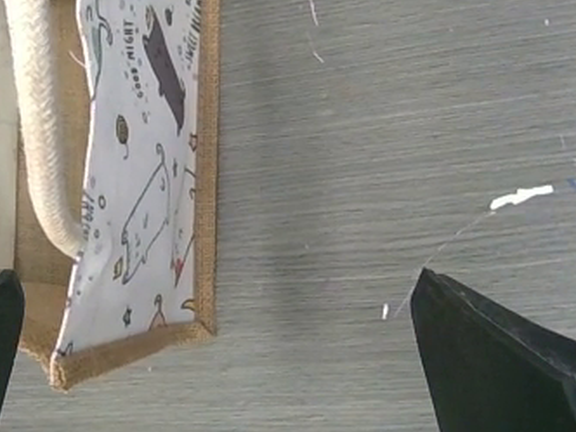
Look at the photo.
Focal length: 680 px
> How far must you still advance to be level with the canvas bag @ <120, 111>, in centimeters?
Something like 12.2cm.
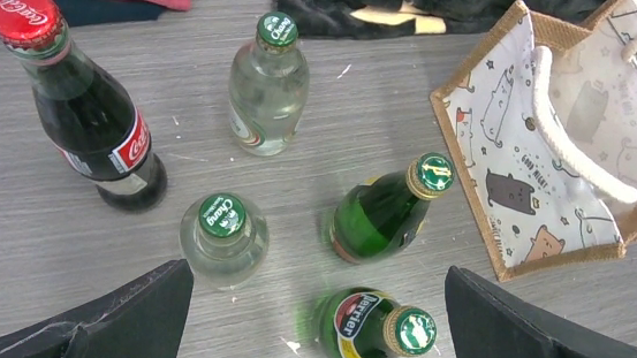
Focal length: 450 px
> How far must you still advance to be level with the beverage bottle @ <89, 115>, in centimeters?
Something like 12.1cm.
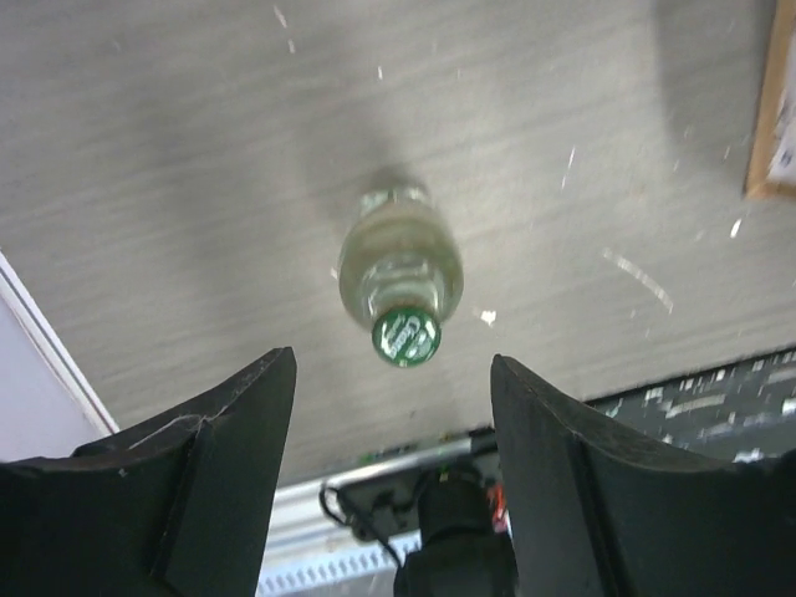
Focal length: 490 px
> How far must you still advance to be level with the green Chang cap, in centimeters?
Something like 2.9cm.
